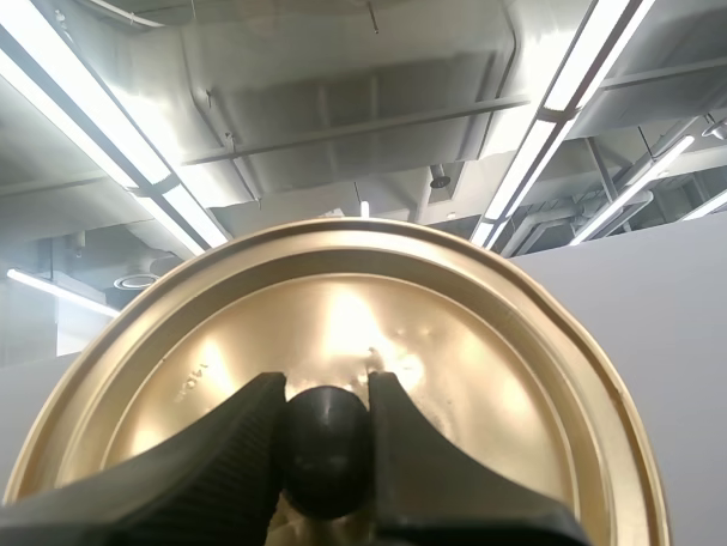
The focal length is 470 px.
Looking through the camera, pixel (23,337) is about 10 feet away.
From the lens, pixel (521,52) is about 6 feet away.
A straight line from pixel (709,264) to pixel (374,38) would be 5 feet long.
